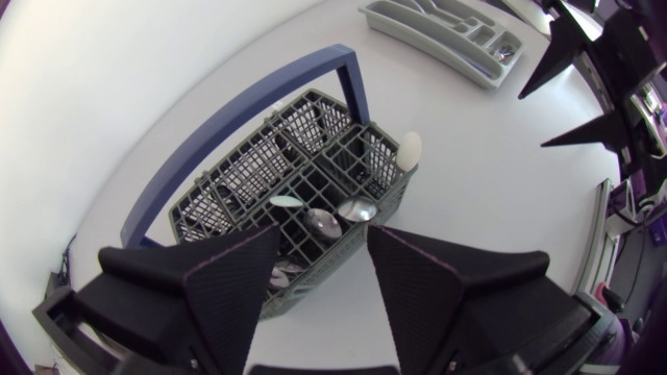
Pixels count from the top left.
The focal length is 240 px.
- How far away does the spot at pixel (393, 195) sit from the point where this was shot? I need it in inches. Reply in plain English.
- The spot at pixel (393, 195) has a depth from the camera of 7.7 in.
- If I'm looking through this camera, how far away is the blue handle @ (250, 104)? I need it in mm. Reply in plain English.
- The depth of the blue handle @ (250, 104) is 123 mm.
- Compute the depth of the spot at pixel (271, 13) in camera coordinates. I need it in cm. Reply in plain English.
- Along the camera's viewing axis, the spot at pixel (271, 13) is 54.8 cm out.
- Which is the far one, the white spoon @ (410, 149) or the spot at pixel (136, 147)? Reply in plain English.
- Depth comparison of the white spoon @ (410, 149) and the spot at pixel (136, 147): the farther is the spot at pixel (136, 147).
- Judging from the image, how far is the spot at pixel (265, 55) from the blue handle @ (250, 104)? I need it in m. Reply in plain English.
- A string stretched from the spot at pixel (265, 55) to the blue handle @ (250, 104) would measure 0.467 m.
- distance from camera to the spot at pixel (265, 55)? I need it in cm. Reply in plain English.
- From the viewpoint of this photo, the spot at pixel (265, 55) is 51.1 cm away.
